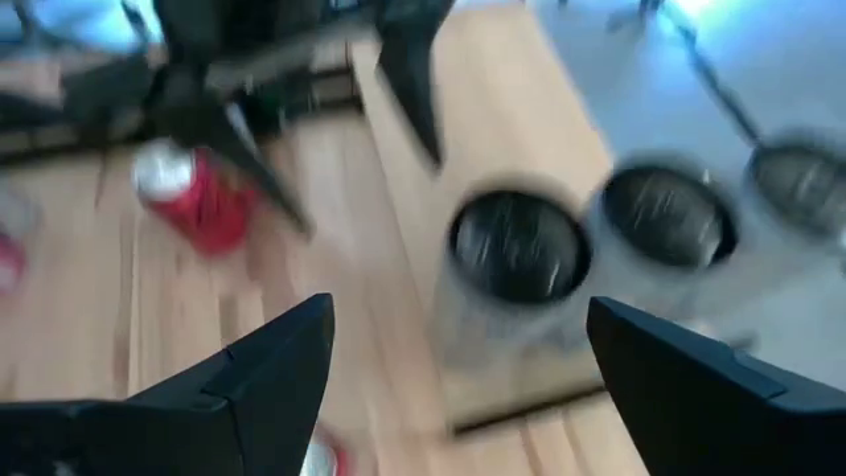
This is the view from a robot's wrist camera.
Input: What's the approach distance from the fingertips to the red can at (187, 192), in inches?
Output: 10.6 in
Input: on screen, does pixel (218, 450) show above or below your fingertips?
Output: below
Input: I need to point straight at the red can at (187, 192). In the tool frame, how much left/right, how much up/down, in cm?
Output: 22.7 cm to the left, then 3.9 cm down
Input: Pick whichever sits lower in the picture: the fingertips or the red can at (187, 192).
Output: the fingertips
